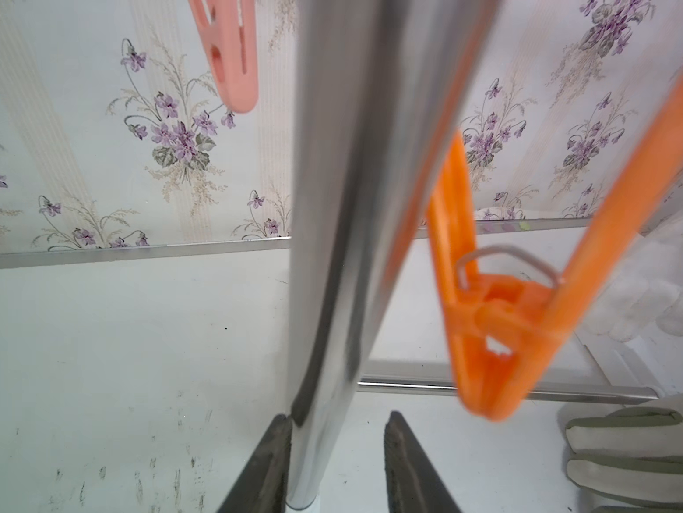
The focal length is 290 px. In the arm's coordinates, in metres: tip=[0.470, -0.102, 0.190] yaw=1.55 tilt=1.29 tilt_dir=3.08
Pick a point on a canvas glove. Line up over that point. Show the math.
Canvas glove: pixel (673, 455)
Going straight down, the gripper lands at: (339, 426)
Offset right in the picture: about 0.300 m
Offset up in the picture: about 0.040 m (as if seen from straight overhead; perspective puts the point's pixel below the landing spot)
Picture right, in the arm's axes = (cos(yaw), sin(yaw)) = (cos(1.55), sin(1.55)) = (0.021, 1.000)
Picture up, in the arm's axes = (-sin(yaw), cos(yaw)) = (-1.000, 0.021)
Move = offset right * picture right + offset up * picture up = 0.300 * (0.021, 1.000) + 0.040 * (-1.000, 0.021) = (-0.034, 0.301) m
New position = tip + move = (0.470, -0.102) + (-0.034, 0.301) = (0.436, 0.199) m
Length of the move = sqrt((-0.034)^2 + 0.301^2) = 0.303 m
Lined up before moving (within 0.02 m)? 0.303 >= 0.02, so no
